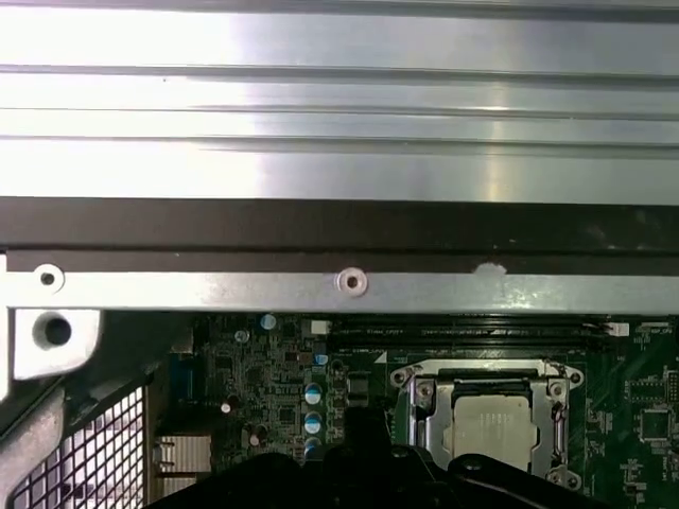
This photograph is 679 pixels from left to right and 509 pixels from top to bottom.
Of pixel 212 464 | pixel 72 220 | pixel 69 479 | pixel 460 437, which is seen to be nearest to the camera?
pixel 72 220

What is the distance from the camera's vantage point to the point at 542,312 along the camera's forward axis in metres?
0.07

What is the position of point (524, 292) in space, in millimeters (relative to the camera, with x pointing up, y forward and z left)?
(-5, 71, -32)

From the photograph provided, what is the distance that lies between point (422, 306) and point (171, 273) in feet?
0.14

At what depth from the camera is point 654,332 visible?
226 mm

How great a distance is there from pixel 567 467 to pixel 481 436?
0.181 feet

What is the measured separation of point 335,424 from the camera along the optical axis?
0.725 feet

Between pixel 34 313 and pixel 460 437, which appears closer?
pixel 34 313

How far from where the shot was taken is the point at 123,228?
6.9cm

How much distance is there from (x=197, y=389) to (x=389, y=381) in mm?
100

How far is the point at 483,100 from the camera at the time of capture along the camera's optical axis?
0.24 meters

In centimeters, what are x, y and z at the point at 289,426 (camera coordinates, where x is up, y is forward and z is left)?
(-8.8, 22.1, 2.6)

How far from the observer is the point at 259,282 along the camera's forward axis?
70mm

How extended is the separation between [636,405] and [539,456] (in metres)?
0.06

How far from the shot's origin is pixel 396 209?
6.9 cm

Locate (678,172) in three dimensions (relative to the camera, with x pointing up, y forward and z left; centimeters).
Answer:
(5.1, 24.2, -19.8)

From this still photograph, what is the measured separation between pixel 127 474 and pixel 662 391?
0.27 metres

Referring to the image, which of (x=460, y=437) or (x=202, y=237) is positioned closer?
(x=202, y=237)

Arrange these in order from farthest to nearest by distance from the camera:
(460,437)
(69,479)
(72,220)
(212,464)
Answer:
1. (460,437)
2. (212,464)
3. (69,479)
4. (72,220)

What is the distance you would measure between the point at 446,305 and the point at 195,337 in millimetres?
158

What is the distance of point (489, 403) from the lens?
215mm

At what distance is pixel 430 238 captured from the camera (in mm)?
69

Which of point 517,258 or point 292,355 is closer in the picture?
point 517,258
